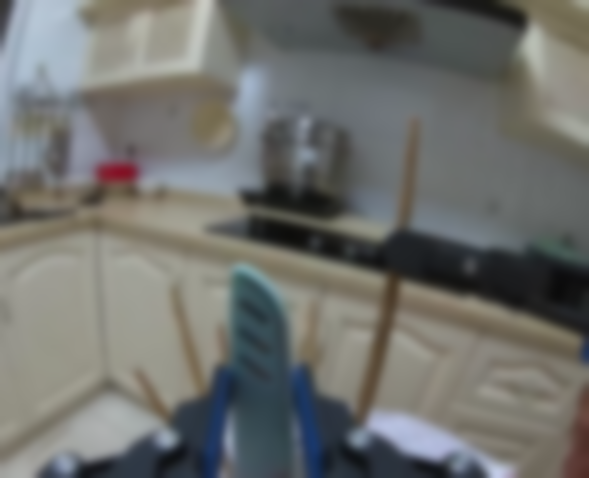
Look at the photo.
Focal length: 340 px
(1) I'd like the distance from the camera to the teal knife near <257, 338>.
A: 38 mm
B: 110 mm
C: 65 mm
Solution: B
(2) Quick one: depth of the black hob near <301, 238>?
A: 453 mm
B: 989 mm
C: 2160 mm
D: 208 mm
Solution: B
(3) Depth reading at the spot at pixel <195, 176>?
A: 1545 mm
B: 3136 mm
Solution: A
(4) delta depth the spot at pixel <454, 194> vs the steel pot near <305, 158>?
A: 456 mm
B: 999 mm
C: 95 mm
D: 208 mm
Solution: D
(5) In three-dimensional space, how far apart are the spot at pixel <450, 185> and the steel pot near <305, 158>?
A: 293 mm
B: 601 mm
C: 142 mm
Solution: B
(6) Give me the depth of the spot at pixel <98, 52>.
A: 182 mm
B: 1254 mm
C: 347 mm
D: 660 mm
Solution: B
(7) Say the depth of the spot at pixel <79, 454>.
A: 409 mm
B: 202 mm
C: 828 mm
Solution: C
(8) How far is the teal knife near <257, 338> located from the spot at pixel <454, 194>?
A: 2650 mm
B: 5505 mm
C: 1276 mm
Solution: C
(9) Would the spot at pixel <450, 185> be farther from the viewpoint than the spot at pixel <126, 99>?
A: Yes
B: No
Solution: B
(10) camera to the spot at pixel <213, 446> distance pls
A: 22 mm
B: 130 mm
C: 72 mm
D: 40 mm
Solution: C
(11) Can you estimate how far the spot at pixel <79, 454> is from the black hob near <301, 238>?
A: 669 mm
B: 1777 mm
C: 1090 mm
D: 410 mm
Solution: C
